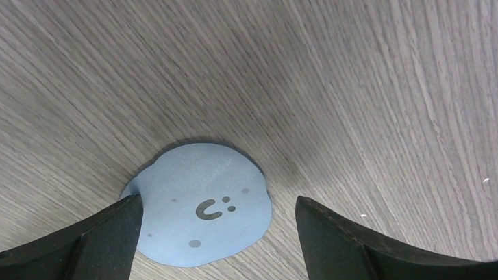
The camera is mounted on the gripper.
Are my finger tips less than 2 cm off from the blue coaster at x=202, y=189? (Y/N) Y
